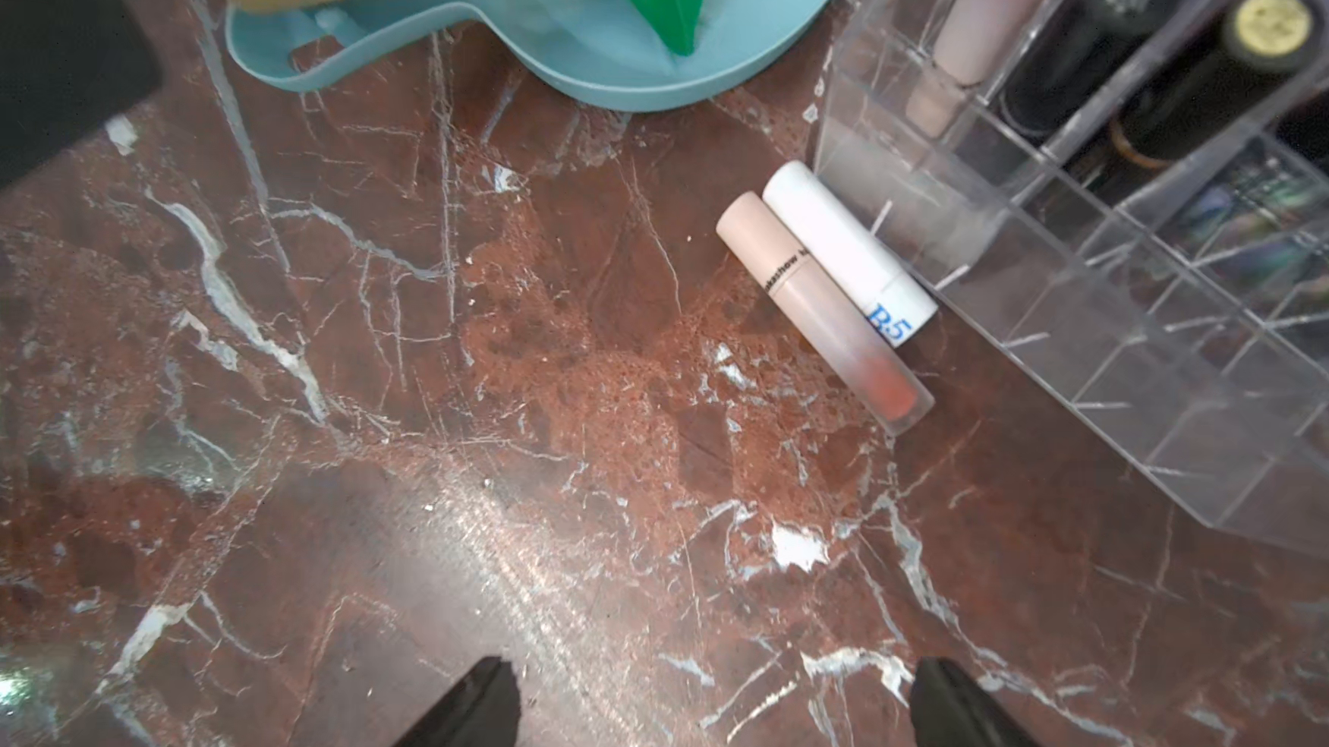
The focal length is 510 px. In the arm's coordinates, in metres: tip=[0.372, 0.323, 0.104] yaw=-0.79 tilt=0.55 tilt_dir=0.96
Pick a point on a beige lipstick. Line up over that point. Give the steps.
Beige lipstick: at (822, 307)
Where the gripper would land: (741, 554)
Offset right in the picture ≈ 0.027 m
Offset up in the picture ≈ 0.081 m
Picture right, in the arm's axes = (cos(yaw), sin(yaw)) = (cos(-0.79), sin(-0.79)) = (0.704, -0.710)
Picture up, in the arm's axes = (-sin(yaw), cos(yaw)) = (0.710, 0.704)
Move = offset right × picture right + offset up × picture up = 0.027 × (0.704, -0.710) + 0.081 × (0.710, 0.704) = (0.077, 0.038) m
New position = tip + move = (0.372, 0.323) + (0.077, 0.038) = (0.449, 0.361) m
Length of the move = √(0.077² + 0.038²) = 0.086 m
Lined up before moving (within 0.02 m)? 0.086 ≥ 0.02, so no
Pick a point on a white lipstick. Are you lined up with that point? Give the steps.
White lipstick: at (848, 252)
Where the gripper would land: (741, 554)
Offset right in the picture ≈ 0.036 m
Offset up in the picture ≈ 0.098 m
Picture right, in the arm's axes = (cos(yaw), sin(yaw)) = (cos(-0.79), sin(-0.79)) = (0.704, -0.710)
Picture up, in the arm's axes = (-sin(yaw), cos(yaw)) = (0.710, 0.704)
Move = offset right × picture right + offset up × picture up = 0.036 × (0.704, -0.710) + 0.098 × (0.710, 0.704) = (0.095, 0.043) m
New position = tip + move = (0.372, 0.323) + (0.095, 0.043) = (0.467, 0.366) m
Length of the move = √(0.095² + 0.043²) = 0.104 m
Lined up (within 0.02 m)? 0.104 ≥ 0.02, so no
